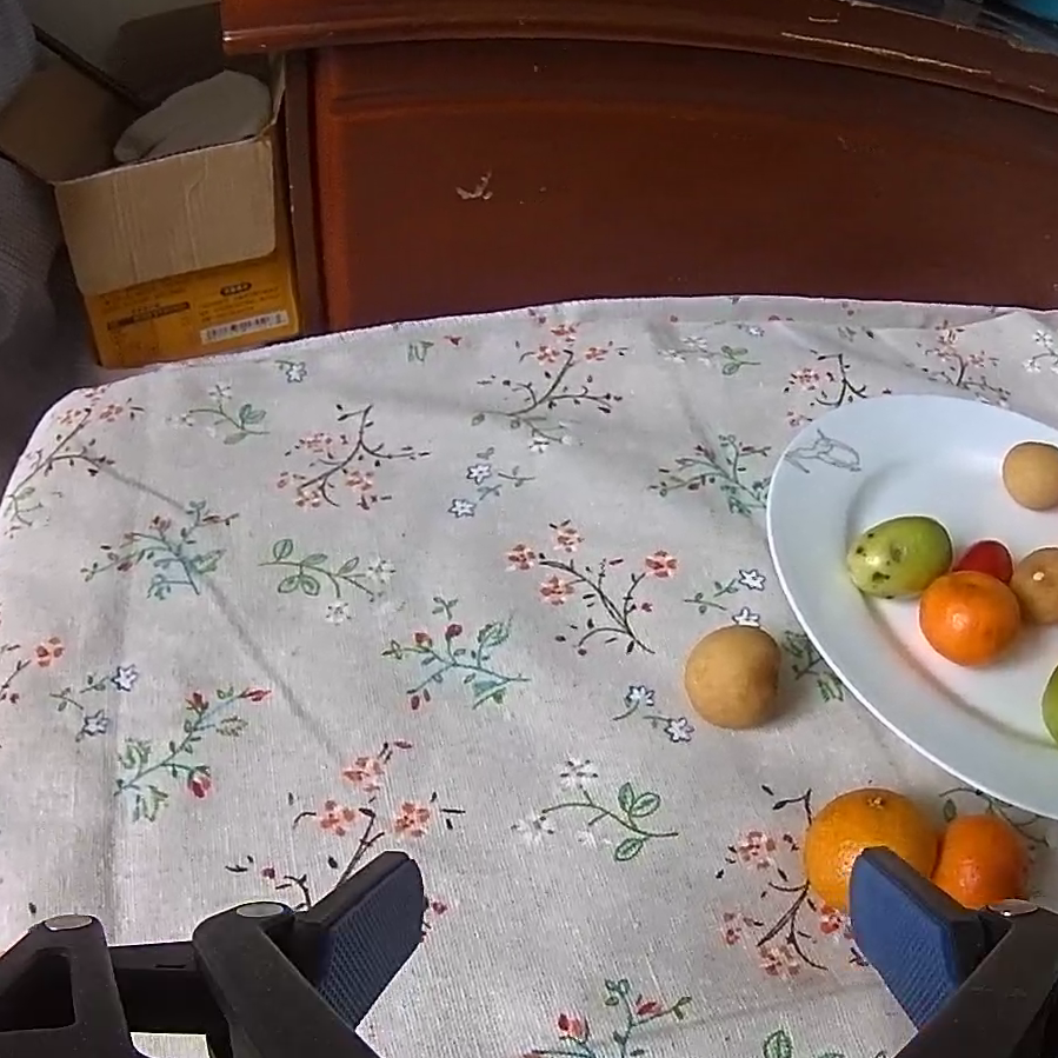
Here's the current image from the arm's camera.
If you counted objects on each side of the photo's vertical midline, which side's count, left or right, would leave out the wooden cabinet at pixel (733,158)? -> Left
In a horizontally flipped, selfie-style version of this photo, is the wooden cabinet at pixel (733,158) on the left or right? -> Left
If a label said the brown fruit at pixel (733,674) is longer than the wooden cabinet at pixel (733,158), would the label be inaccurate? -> Yes
